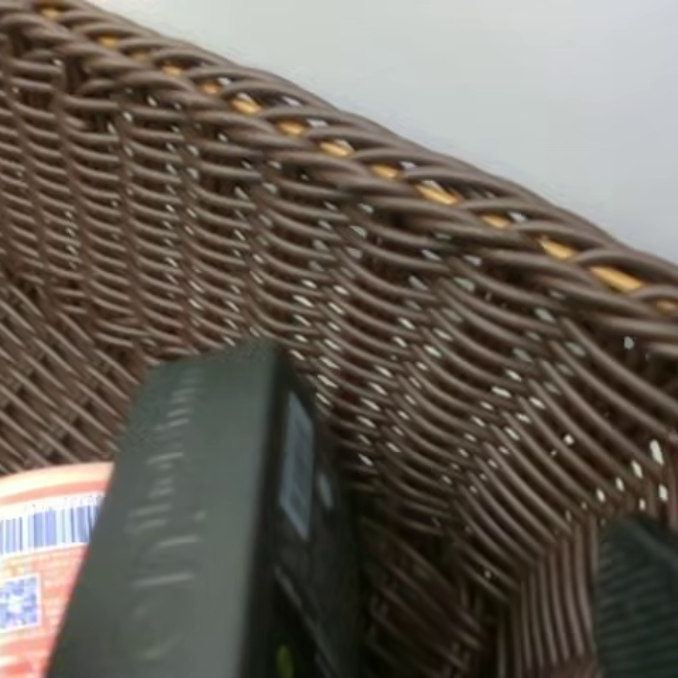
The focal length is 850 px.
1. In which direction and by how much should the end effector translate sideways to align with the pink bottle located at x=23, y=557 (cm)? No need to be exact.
5 centimeters left.
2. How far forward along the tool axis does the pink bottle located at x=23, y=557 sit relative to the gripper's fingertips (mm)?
~55 millimeters.
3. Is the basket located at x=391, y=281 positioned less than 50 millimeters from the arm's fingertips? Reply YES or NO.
NO.
